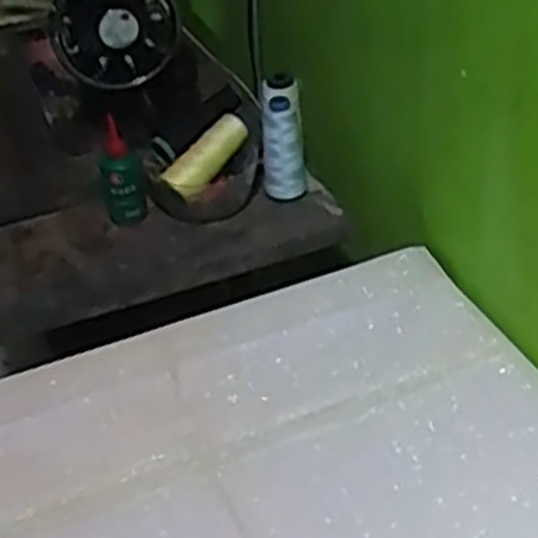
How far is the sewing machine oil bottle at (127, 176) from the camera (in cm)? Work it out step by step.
Edge pixels: (110, 113), (125, 225)
Actual size ≈ 11.8 cm
Size in the image = √((125 − 110)² + (225 − 113)²) = 113 px
Focal length ≈ 900 px
Distance from the camera = focal length × actual size ÷ size in the image = 900 × 11.8 ÷ 113 = 94.0 cm
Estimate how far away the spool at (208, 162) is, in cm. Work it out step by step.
Edge pixels: (172, 189), (243, 122)
Actual size ≈ 10.5 cm
Size in the image = √((243 − 172)² + (189 − 122)²) = 98 px
Distance from the camera = focal length × actual size ÷ size in the image = 900 × 10.5 ÷ 98 = 96.4 cm
